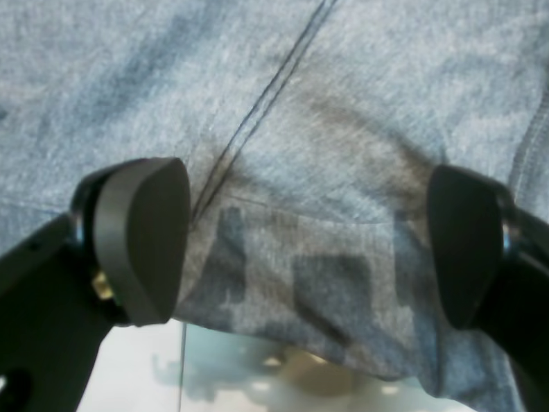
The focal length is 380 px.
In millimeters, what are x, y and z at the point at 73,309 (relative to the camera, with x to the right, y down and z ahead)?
(-37, 19, 72)

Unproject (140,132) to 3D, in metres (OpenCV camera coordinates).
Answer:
(-0.061, -0.034, 0.182)

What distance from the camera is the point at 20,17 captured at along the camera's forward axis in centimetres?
20.3

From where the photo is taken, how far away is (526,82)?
169 millimetres

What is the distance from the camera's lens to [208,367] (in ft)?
0.683

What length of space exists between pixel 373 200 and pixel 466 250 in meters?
0.103

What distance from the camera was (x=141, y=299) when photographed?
0.259 feet

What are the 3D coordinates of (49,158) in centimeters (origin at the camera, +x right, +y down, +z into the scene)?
(-10.0, -2.1, 18.0)

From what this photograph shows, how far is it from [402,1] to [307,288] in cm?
14.3

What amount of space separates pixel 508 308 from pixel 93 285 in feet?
0.263

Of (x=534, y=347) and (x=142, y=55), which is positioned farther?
(x=142, y=55)

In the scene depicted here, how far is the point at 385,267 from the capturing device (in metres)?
0.182

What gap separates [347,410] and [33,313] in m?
0.185

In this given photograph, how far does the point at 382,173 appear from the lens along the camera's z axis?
17.8cm

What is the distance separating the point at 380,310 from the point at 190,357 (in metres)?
0.106

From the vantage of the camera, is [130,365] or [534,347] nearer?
[534,347]

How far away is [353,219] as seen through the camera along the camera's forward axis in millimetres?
181

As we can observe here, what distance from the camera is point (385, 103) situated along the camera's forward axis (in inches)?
7.04

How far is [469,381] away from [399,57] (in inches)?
6.04

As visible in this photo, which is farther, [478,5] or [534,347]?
[478,5]

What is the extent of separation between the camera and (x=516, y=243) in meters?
0.064
